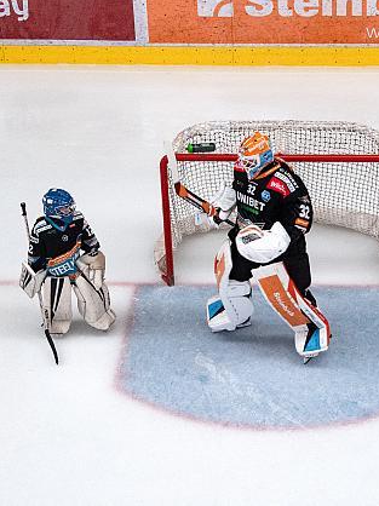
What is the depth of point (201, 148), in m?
6.945
